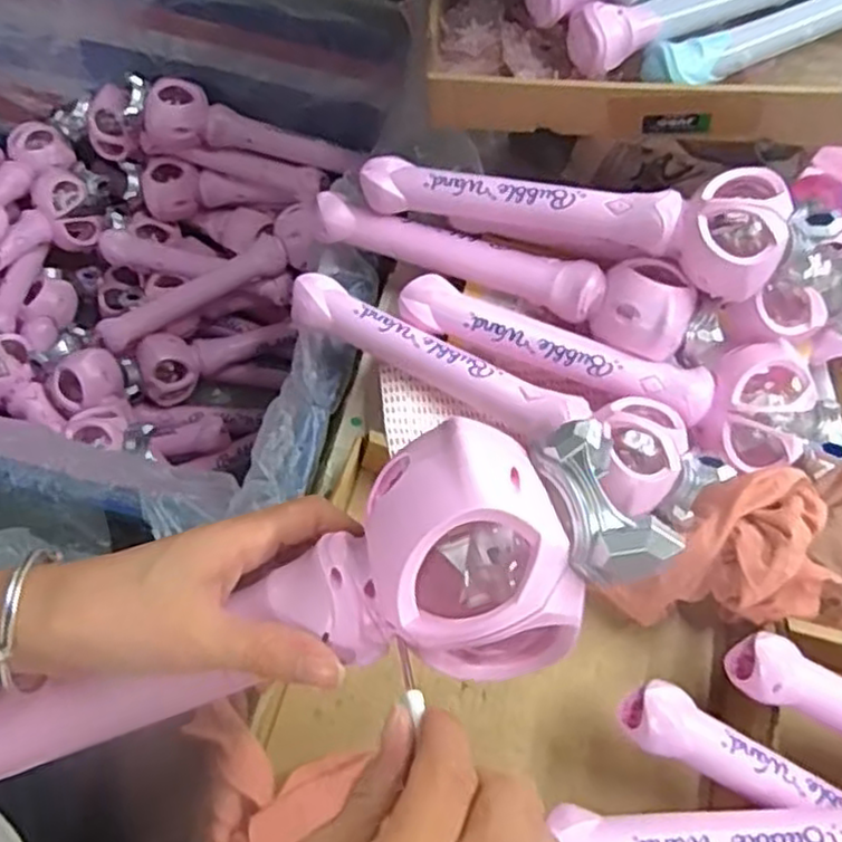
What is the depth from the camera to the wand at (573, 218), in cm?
64.5
